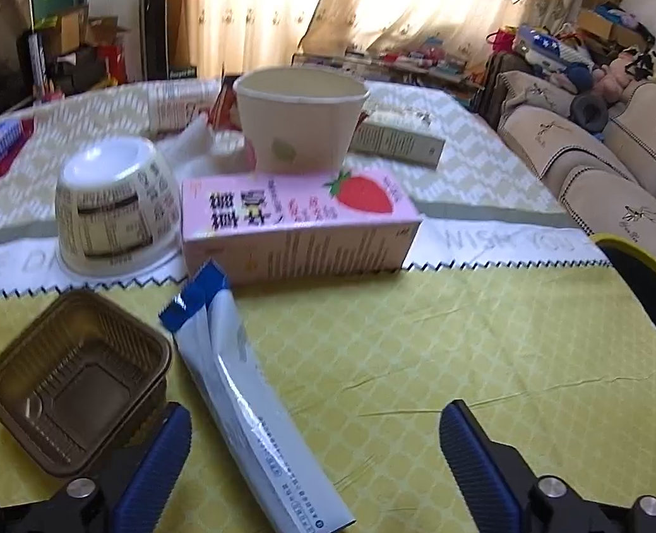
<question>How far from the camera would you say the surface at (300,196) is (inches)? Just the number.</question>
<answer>7.6</answer>
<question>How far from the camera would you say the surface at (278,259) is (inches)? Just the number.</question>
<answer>7.4</answer>
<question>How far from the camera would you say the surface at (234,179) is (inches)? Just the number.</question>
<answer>7.7</answer>
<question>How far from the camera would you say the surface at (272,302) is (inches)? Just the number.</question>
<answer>7.5</answer>
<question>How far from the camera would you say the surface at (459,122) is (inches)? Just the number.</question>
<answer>16.3</answer>
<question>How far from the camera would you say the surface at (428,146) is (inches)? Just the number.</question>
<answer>12.7</answer>
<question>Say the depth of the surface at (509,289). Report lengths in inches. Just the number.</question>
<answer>8.9</answer>
